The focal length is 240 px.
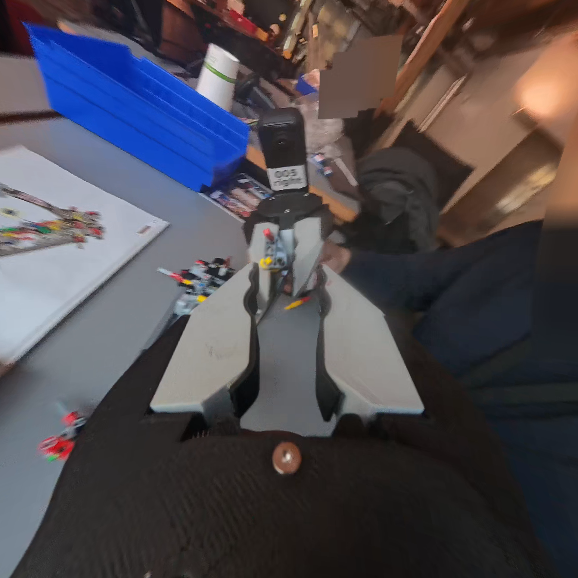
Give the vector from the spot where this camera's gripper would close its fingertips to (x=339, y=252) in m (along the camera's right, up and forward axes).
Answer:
(0.066, 0.033, 0.166)

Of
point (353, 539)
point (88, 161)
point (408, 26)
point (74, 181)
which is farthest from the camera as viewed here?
point (408, 26)

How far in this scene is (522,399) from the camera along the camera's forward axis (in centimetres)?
23.8

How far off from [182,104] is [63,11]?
3549 mm

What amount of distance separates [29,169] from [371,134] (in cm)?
349.6

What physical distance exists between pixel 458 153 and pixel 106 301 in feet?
20.934

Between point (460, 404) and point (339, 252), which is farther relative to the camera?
point (339, 252)

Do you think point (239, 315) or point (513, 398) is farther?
point (513, 398)

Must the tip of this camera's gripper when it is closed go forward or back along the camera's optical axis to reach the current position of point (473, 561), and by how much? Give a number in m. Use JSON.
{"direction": "back", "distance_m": 0.114}

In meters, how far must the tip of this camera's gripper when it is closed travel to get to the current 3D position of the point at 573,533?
0.292

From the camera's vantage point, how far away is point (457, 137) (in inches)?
192.34

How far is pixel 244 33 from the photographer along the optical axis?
3.456 metres

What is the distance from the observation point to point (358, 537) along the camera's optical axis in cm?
4.0

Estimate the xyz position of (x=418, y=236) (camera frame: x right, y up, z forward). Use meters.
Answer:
(0.586, 0.238, 1.093)

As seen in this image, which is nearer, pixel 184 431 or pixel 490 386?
pixel 184 431

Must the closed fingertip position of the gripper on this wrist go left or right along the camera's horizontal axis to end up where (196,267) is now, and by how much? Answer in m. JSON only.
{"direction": "left", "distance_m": 0.117}

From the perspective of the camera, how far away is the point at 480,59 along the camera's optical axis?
451.1cm

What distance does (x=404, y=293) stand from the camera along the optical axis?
1.423 feet

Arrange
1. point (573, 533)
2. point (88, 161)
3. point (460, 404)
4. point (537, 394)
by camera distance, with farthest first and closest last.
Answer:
point (88, 161) > point (537, 394) > point (573, 533) > point (460, 404)

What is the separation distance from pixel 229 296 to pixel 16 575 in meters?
0.079

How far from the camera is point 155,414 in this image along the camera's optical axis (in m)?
0.062

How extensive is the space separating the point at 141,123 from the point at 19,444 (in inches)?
17.29

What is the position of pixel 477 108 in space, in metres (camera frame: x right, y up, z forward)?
(3.614, 3.464, 4.647)

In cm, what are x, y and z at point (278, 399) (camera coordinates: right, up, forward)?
(-1.2, -12.3, 27.1)

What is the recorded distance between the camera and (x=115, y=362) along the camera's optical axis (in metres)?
0.220

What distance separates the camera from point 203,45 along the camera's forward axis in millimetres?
2974

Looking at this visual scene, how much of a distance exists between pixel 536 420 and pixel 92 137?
0.702 metres
